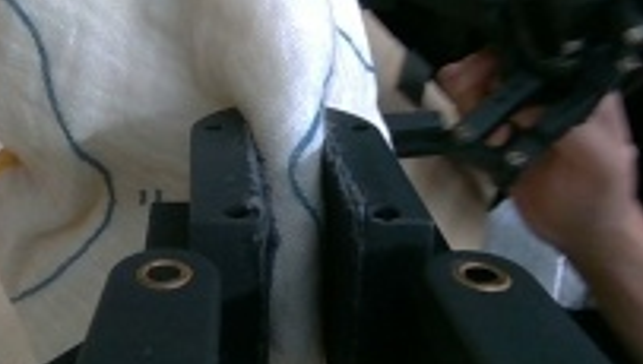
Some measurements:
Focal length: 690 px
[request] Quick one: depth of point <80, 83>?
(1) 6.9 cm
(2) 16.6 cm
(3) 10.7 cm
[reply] (3)
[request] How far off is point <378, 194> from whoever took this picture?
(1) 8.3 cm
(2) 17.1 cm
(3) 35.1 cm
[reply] (1)
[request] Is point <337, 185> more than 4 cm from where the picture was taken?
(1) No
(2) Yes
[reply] (2)
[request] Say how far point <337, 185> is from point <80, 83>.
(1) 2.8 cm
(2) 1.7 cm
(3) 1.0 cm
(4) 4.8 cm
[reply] (4)
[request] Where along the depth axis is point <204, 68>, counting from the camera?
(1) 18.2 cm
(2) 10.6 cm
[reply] (2)
